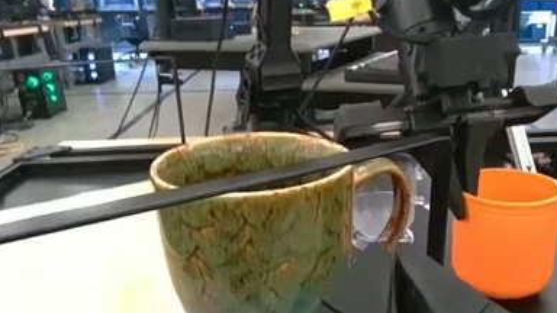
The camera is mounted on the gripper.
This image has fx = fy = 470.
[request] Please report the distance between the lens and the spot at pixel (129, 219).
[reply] approximately 18.3 inches
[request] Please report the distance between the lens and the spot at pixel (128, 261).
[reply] approximately 15.2 inches
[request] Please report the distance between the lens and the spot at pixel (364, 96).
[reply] approximately 38.2 inches
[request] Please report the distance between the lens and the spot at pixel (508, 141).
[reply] approximately 26.7 inches
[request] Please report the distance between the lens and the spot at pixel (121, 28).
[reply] approximately 201.9 inches
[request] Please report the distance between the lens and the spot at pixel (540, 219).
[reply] approximately 12.9 inches
